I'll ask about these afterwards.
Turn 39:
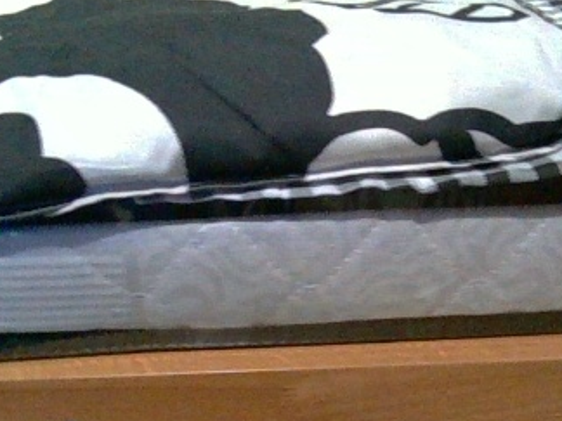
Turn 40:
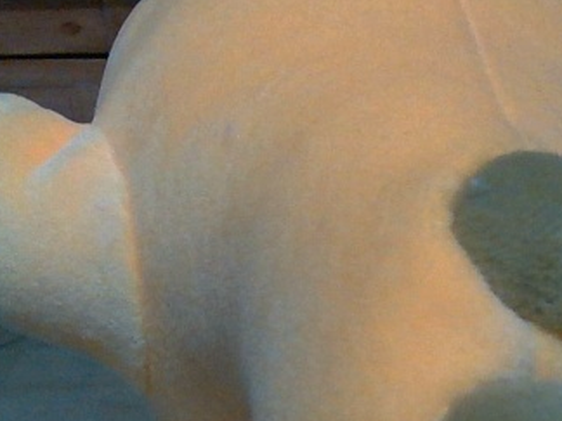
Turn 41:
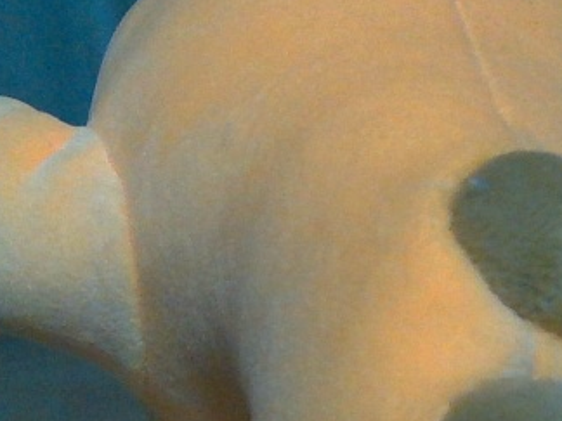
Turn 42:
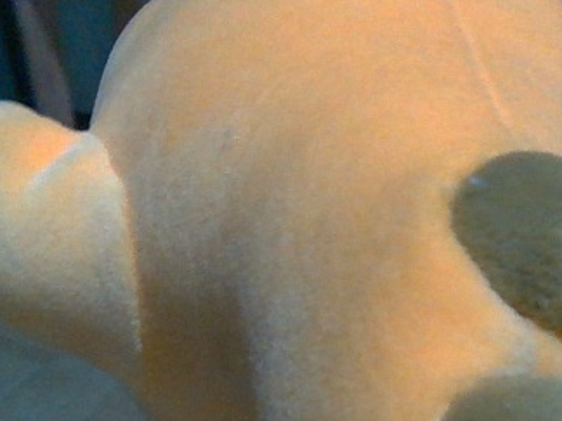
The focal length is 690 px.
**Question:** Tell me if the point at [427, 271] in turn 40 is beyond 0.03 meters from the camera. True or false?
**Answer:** True

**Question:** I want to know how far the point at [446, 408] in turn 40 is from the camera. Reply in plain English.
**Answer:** The camera is 0.053 meters from the point at [446, 408] in turn 40.

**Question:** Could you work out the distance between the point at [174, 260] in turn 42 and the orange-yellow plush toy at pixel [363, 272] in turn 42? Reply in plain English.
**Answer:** I'd say 0.037 meters.

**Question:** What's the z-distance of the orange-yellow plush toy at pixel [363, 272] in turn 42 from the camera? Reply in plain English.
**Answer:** It's about 0.062 meters away.

